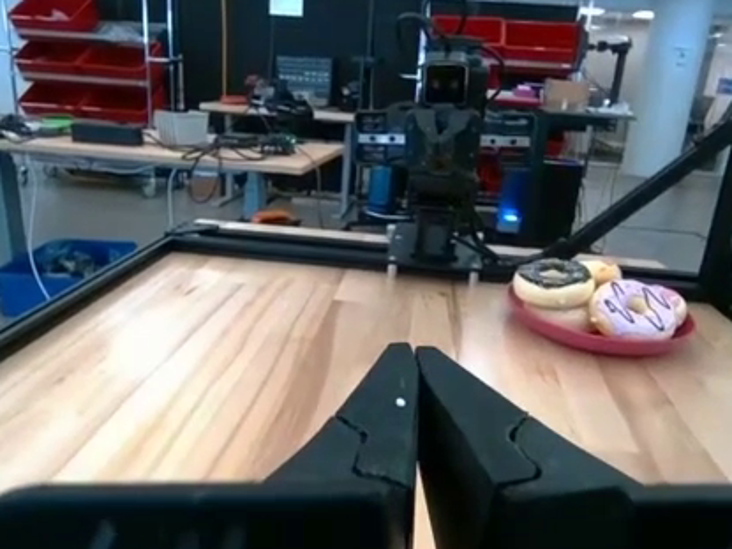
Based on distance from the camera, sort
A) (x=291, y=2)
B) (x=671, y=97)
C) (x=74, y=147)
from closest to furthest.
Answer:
(x=74, y=147) → (x=291, y=2) → (x=671, y=97)

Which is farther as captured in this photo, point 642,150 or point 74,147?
point 642,150

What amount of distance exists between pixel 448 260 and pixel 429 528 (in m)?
0.453

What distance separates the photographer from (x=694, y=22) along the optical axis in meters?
4.005

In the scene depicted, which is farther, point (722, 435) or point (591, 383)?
point (591, 383)

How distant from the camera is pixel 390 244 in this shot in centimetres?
77.9

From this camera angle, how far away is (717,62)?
4220 mm

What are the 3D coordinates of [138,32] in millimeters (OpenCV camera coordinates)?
(-1507, -1600, 3769)

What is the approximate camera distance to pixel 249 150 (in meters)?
2.138

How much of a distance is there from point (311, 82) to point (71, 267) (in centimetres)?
197.0

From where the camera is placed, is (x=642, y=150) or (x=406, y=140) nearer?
(x=406, y=140)

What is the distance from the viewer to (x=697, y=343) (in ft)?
1.957

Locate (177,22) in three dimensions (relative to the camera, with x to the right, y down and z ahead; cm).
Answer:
(-130.2, -174.0, 392.9)

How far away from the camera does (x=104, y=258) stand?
8.875ft

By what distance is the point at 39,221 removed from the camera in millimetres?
3349

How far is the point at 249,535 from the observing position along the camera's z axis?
34 millimetres

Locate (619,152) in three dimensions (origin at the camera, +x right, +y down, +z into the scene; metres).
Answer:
(1.919, -0.919, 4.311)

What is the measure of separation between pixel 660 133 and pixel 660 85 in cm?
33.7

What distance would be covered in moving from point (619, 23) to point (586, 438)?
445.6cm

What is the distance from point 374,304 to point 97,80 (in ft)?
12.613

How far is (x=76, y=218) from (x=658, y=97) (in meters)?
4.061

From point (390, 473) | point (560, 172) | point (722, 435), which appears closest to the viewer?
point (390, 473)

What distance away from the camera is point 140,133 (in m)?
2.238
